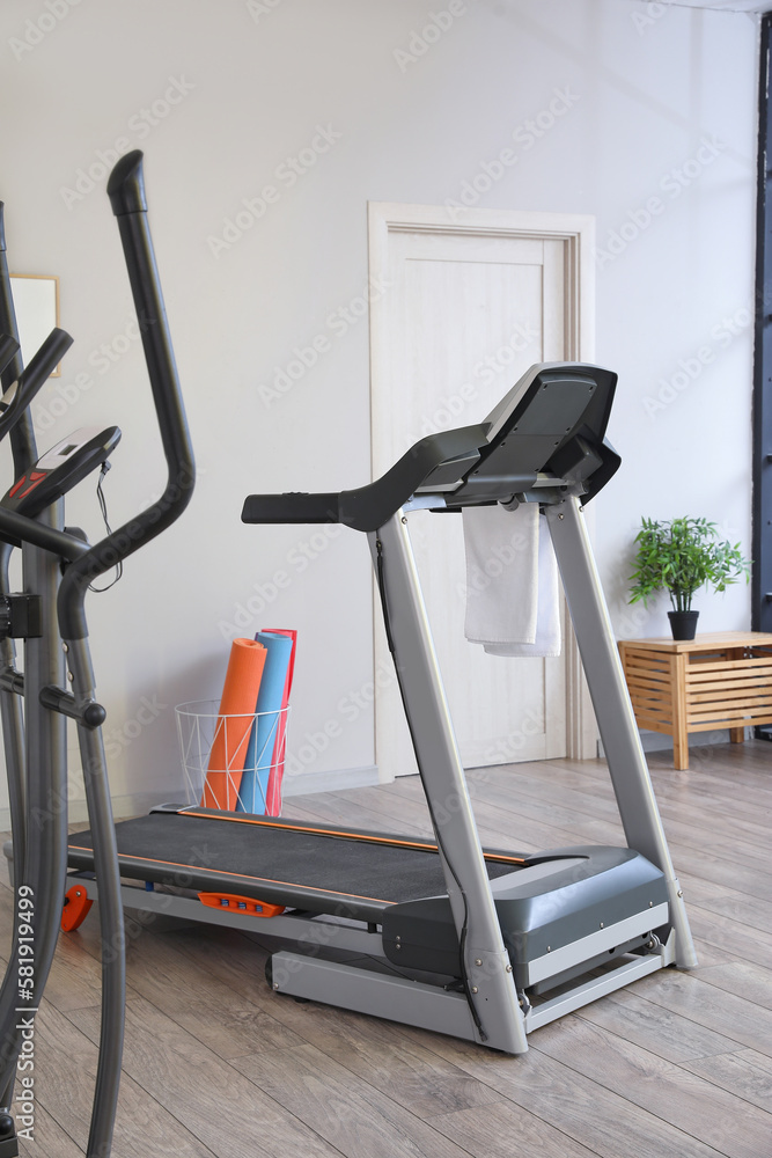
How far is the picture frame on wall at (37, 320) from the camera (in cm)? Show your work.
Endpoints: (20, 275), (25, 367)
True size ~ 29.9 cm
Apparent size = sqrt((25 - 20)**2 + (367 - 275)**2) = 92 px
Focal length ~ 1160 px
Depth = focal length * true size / apparent size = 1160 * 29.9 / 92 = 377.0 cm
